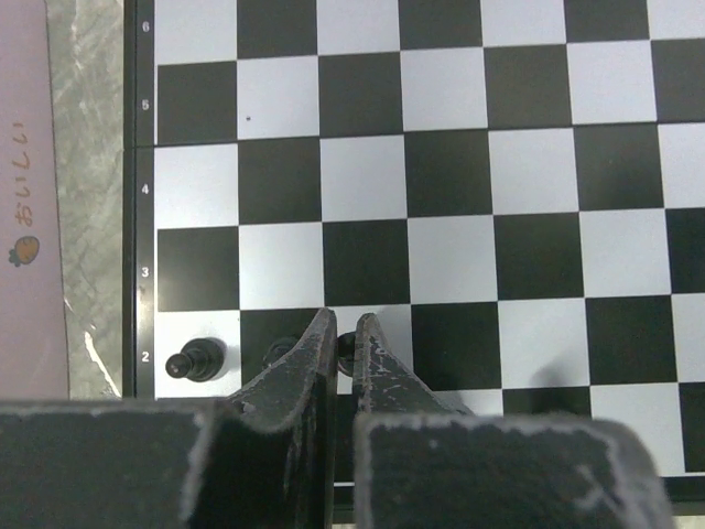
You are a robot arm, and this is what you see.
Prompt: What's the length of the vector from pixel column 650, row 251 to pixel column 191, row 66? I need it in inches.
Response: About 7.4 inches

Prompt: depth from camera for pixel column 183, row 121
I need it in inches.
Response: About 7.3 inches

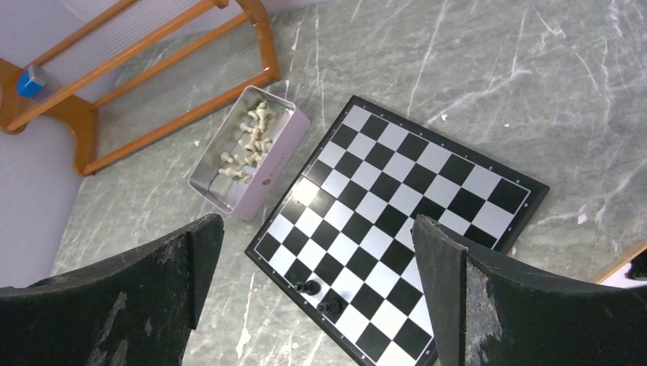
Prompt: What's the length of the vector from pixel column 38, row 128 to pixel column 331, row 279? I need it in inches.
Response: About 27.2 inches

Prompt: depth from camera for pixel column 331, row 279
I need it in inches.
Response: About 16.5 inches

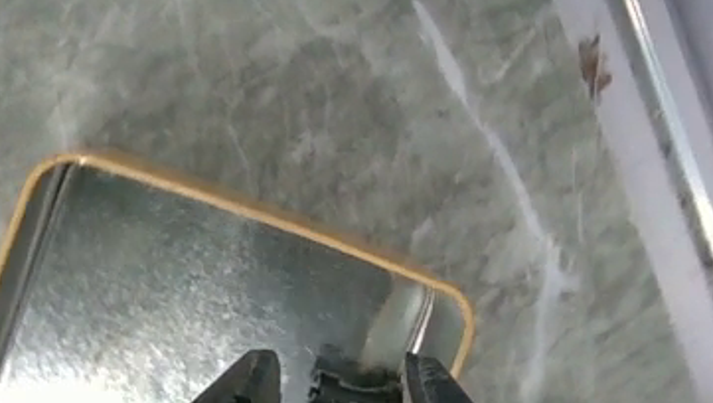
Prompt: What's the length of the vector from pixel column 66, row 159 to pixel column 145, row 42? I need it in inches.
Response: About 1.6 inches

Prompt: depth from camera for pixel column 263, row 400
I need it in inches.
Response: About 5.4 inches

